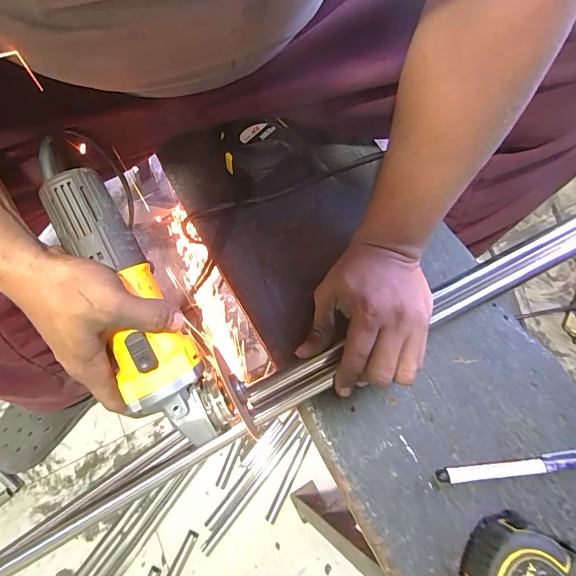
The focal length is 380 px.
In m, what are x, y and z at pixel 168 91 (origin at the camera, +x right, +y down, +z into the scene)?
(-0.110, -0.180, 0.324)

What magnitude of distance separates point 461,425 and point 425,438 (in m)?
0.036

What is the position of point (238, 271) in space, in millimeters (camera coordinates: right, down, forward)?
(-56, -21, 420)

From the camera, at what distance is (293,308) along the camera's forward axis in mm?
408

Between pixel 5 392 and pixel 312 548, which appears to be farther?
pixel 312 548

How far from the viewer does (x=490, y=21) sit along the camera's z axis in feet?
0.769

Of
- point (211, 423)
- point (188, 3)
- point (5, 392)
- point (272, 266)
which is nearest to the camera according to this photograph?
point (188, 3)

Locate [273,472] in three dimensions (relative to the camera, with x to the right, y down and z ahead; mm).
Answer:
(-29, 326, 728)

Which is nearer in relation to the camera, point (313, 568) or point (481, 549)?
point (481, 549)

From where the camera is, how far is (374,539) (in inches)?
14.11

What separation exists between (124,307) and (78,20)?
0.196m

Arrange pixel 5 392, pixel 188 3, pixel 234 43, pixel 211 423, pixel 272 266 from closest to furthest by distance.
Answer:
pixel 188 3
pixel 234 43
pixel 211 423
pixel 272 266
pixel 5 392

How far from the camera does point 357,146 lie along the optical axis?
473 mm

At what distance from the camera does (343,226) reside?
43.9 centimetres

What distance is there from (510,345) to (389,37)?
0.322m

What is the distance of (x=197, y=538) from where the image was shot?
69.0 centimetres

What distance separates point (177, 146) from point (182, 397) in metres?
0.292

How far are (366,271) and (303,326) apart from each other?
8.9cm

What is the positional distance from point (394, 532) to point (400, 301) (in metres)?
0.197

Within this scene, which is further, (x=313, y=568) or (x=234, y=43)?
(x=313, y=568)

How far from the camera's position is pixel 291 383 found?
381 mm

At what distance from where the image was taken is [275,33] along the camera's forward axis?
29.0 cm

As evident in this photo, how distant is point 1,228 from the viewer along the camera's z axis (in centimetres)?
26.3
